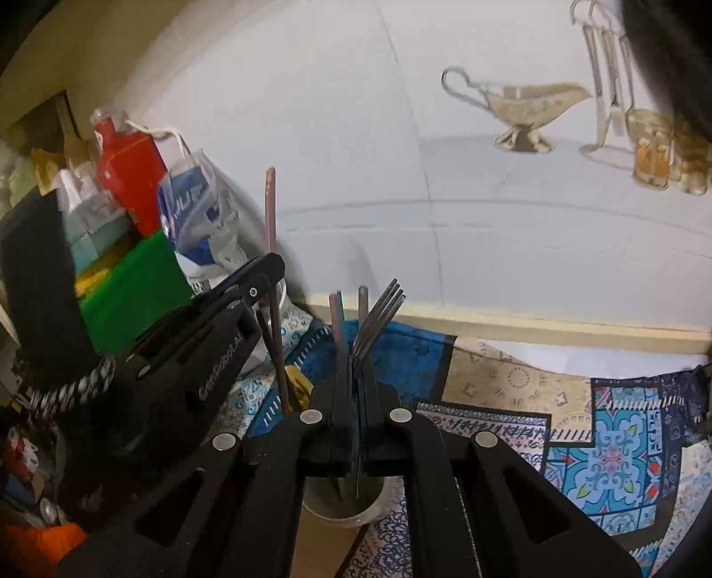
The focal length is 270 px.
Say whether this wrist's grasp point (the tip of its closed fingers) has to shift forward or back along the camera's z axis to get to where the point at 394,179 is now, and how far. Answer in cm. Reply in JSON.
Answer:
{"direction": "forward", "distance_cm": 13.0}

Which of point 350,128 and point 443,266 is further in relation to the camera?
point 443,266

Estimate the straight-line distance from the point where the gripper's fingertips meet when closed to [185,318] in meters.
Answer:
0.10

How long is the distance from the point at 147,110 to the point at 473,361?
0.65 meters

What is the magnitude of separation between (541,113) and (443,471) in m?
0.25

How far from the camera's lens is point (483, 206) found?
236 millimetres

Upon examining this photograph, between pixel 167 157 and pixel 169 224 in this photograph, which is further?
pixel 167 157

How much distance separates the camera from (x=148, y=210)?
37.0 cm

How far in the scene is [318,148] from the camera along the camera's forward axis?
0.27m

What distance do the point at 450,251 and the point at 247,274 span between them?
8.87 inches

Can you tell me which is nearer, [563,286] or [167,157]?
[563,286]

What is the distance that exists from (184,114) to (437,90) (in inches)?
13.56

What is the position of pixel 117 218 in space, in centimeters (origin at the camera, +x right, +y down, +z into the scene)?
(-39.4, -13.0, 33.4)

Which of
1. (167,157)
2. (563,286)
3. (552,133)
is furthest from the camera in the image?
(167,157)

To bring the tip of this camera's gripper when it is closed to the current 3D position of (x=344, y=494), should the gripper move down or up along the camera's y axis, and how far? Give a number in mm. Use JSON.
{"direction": "down", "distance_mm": 151}

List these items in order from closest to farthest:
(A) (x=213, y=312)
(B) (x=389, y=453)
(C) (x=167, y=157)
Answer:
(B) (x=389, y=453), (A) (x=213, y=312), (C) (x=167, y=157)

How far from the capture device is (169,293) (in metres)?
0.40

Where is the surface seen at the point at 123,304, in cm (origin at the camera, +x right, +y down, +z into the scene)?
(-35.8, 1.7, 33.2)

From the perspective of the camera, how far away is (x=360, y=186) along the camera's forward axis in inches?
11.10

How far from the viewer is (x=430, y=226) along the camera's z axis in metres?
0.28

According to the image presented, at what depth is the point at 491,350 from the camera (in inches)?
12.16

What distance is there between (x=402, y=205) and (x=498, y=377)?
0.792 feet

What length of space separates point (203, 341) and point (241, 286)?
1.93 inches

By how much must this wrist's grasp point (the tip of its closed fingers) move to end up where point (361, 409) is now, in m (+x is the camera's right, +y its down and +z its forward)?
(0.003, 0.001, -0.047)

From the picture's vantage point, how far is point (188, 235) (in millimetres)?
244

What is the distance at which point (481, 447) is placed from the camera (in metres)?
0.06

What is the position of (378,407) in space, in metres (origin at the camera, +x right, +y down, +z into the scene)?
(0.010, 0.037, 0.083)
